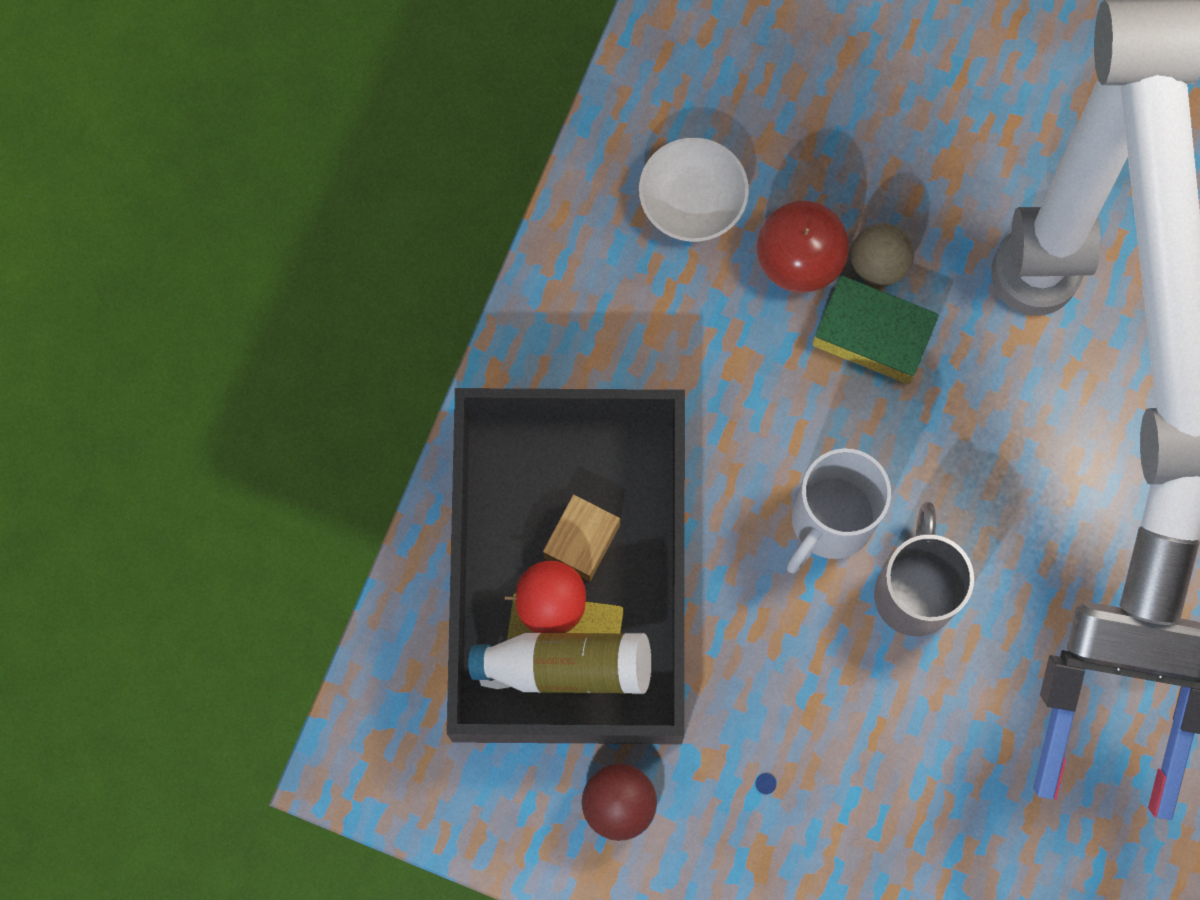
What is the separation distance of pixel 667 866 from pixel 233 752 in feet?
3.356

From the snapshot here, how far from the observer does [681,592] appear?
1.897m

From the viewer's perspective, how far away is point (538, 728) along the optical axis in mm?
1872

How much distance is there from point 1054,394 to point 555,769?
0.561 meters

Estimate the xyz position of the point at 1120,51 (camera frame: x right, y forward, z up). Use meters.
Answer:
(0.367, 1.573, 0.281)

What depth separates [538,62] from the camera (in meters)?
3.006

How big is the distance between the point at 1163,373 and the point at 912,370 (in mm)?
325

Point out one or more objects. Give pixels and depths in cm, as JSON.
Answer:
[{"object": "sponge", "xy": [875, 329], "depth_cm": 199.0}, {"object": "coin", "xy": [765, 783], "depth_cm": 193.4}]

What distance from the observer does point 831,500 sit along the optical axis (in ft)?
6.519

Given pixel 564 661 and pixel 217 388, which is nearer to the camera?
pixel 564 661

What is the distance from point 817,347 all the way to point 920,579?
9.05 inches

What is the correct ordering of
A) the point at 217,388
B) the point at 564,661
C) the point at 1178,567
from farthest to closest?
the point at 217,388, the point at 564,661, the point at 1178,567

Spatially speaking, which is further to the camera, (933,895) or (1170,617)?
(933,895)

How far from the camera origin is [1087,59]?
2.084m

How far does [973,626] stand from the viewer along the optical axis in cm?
196.5

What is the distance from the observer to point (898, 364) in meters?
1.983

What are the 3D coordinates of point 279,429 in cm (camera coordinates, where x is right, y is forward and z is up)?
(-41.6, 289.4, 2.7)

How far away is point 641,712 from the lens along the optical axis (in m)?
1.947
